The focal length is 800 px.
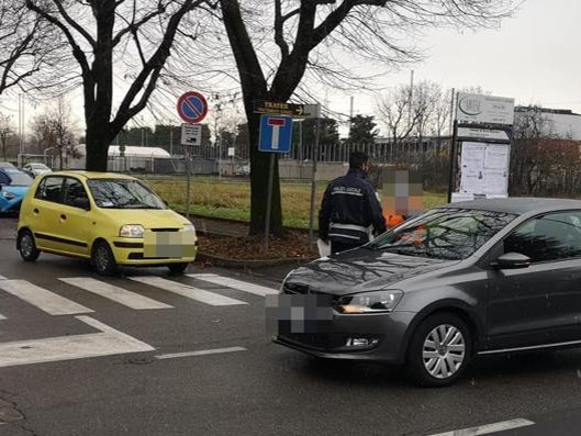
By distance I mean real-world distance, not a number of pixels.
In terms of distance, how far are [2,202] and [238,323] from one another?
54.3 feet

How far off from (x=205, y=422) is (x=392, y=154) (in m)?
41.5

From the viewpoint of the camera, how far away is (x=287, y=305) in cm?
651

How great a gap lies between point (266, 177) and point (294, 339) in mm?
8715

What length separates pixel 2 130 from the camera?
254ft

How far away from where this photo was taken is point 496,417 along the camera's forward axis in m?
5.60

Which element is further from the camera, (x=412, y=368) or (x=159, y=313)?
(x=159, y=313)

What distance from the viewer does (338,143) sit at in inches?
2794

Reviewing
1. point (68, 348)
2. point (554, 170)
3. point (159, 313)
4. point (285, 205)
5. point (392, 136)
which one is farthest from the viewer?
point (392, 136)

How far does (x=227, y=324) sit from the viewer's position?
866cm

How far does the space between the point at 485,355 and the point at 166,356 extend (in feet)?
8.90

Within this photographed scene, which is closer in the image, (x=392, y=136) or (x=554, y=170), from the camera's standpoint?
(x=554, y=170)

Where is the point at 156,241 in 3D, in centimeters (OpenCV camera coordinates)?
(-203, 35, 1202)

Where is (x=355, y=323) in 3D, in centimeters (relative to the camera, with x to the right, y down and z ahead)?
(48, 79, 601)

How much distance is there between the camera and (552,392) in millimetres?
6343

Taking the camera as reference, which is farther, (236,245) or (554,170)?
(554,170)

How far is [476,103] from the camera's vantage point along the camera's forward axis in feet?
50.1

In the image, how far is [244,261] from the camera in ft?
45.0

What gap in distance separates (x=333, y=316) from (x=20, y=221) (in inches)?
377

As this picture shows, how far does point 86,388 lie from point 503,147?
11603 mm

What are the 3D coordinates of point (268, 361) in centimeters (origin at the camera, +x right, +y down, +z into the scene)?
(-19, 126, 699)

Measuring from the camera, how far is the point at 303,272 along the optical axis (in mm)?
6633

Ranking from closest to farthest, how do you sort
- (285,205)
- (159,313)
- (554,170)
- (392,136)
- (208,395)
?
(208,395), (159,313), (285,205), (554,170), (392,136)
